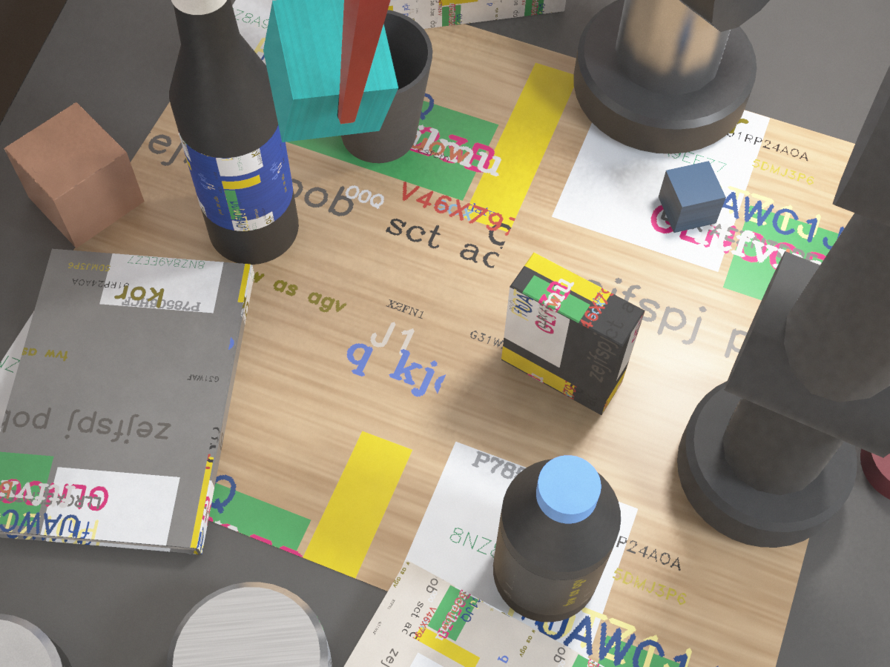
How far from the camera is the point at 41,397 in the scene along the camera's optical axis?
28.51 inches

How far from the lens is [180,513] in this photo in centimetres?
69.0

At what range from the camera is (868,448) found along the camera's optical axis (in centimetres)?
57.5

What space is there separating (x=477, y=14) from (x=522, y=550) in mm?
445

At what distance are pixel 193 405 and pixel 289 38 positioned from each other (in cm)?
27.1

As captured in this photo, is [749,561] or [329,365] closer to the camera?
[749,561]

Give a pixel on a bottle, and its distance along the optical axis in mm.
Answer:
(555,538), 584 mm

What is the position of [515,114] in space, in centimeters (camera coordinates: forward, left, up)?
(84.7, -4.9, 15.5)

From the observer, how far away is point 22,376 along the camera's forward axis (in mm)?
731

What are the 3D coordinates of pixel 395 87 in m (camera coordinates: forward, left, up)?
(0.539, 0.022, 0.110)

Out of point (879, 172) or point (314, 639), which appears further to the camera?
point (314, 639)

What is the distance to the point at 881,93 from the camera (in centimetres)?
33.3

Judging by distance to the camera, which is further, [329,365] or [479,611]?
[329,365]

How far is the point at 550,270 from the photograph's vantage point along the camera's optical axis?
0.68 meters

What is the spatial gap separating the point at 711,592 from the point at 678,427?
0.339ft

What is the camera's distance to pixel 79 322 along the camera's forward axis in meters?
0.75

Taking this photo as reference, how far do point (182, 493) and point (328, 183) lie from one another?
0.791 feet

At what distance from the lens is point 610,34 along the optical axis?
2.750 ft
